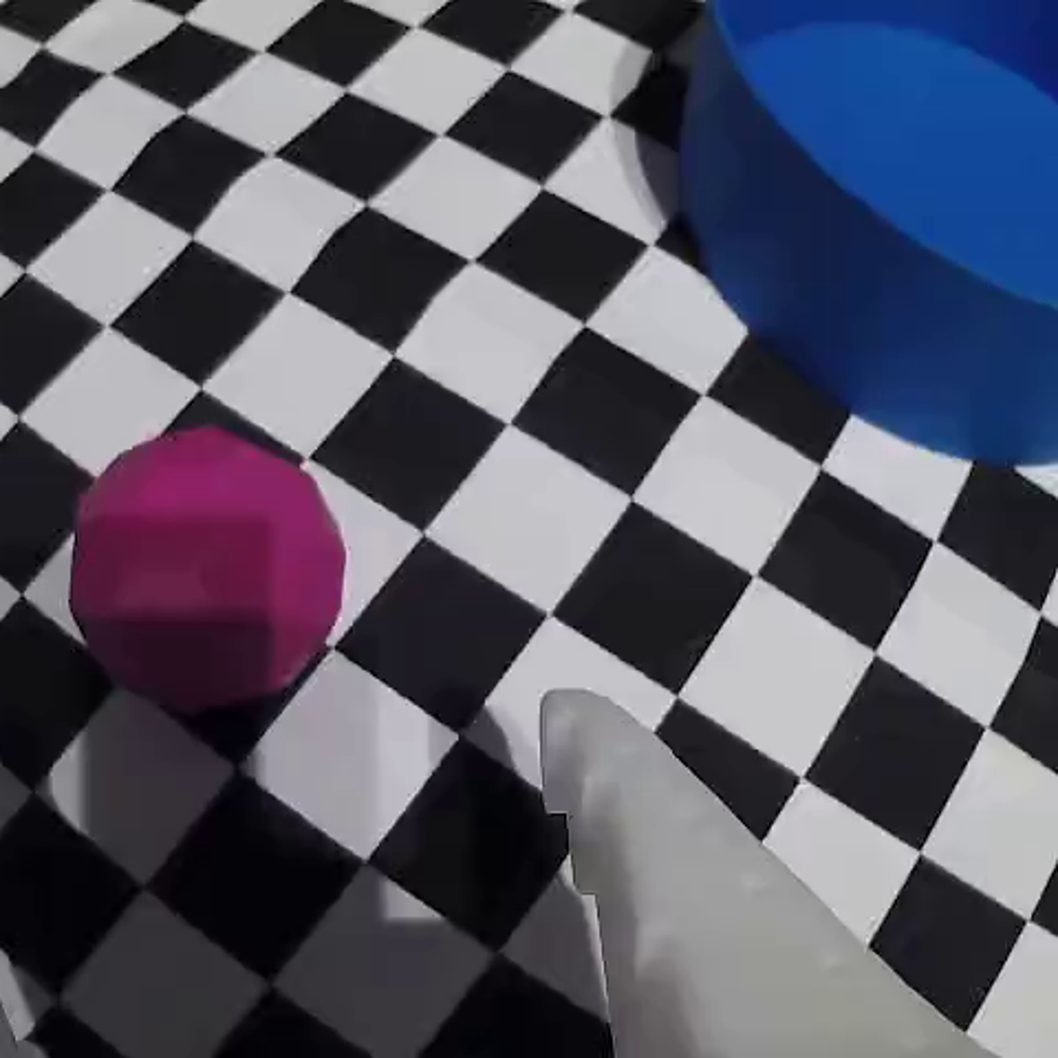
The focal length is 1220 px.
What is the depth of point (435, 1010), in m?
0.138
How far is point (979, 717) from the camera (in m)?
0.150
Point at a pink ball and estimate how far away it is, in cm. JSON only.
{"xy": [208, 549], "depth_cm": 13.2}
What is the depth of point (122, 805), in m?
0.150
